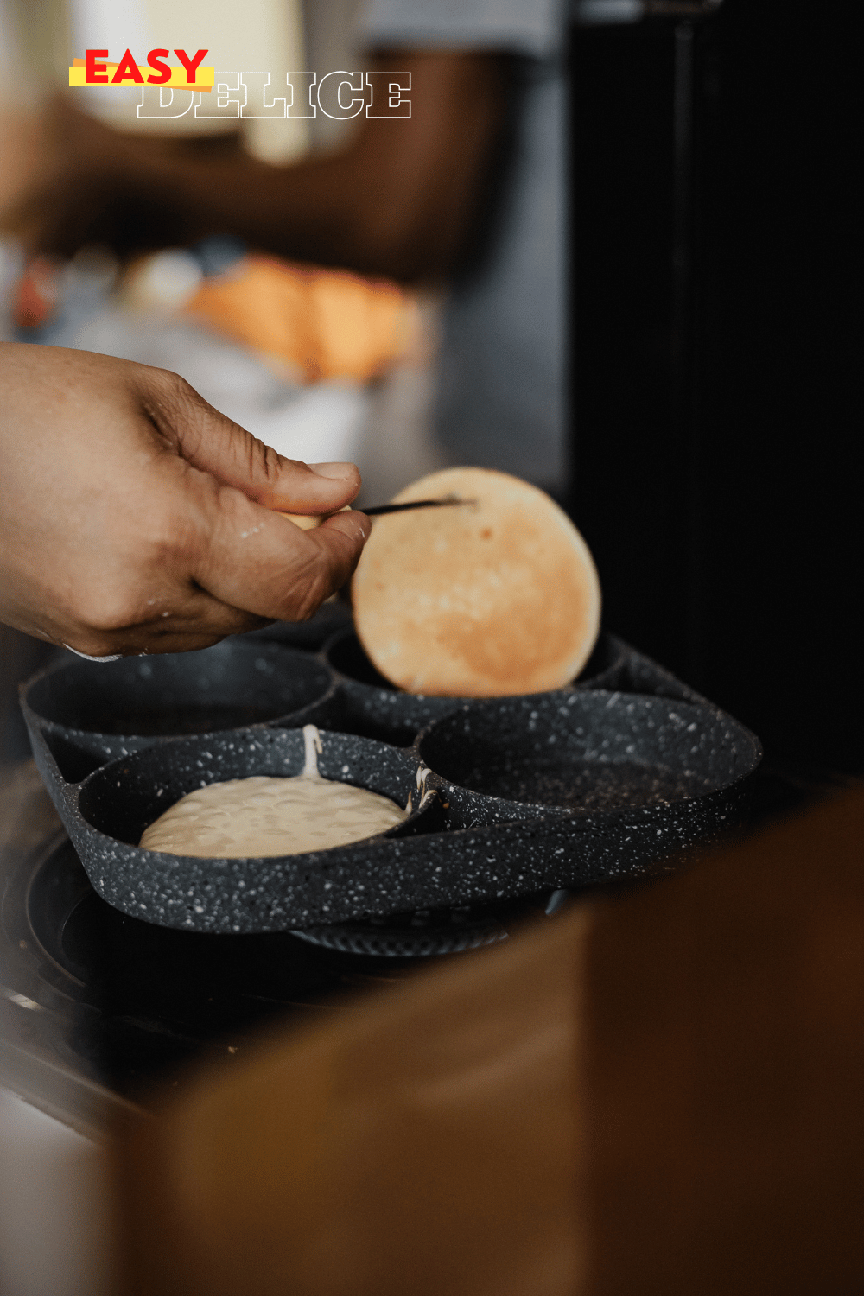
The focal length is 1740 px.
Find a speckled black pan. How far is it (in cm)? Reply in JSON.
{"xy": [438, 847], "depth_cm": 44.3}
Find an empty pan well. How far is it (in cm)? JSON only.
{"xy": [588, 751], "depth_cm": 54.0}
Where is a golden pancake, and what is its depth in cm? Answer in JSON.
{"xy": [475, 590], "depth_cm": 56.3}
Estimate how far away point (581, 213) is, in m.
0.625
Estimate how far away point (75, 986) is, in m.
0.440
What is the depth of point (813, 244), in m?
0.612
